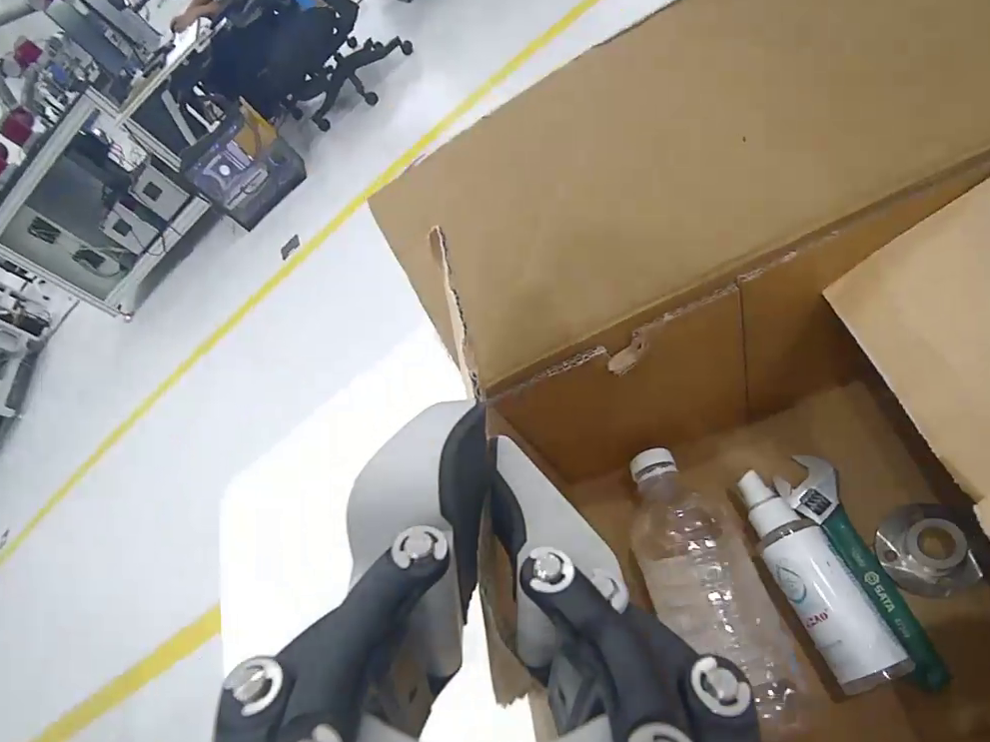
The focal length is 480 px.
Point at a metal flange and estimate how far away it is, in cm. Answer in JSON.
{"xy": [928, 546], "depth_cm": 25.3}
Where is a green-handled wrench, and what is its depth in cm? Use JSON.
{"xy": [870, 577], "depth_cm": 25.4}
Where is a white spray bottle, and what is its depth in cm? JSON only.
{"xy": [817, 599], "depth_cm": 25.3}
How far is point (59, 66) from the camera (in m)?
2.401
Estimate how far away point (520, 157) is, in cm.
24.6
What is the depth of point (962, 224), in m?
0.193
